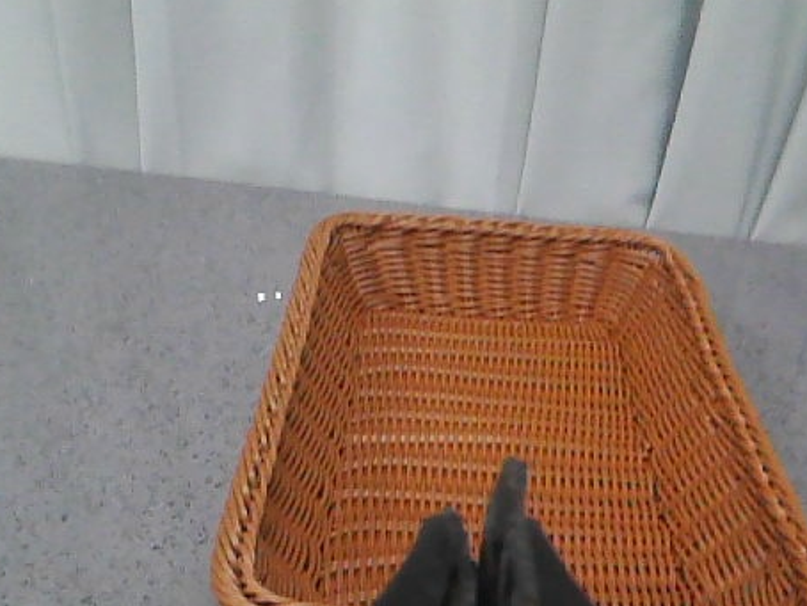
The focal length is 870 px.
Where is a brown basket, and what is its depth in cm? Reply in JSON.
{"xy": [285, 448], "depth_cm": 40.3}
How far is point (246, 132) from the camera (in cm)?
71.5
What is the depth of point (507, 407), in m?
0.512
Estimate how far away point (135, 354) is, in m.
0.532
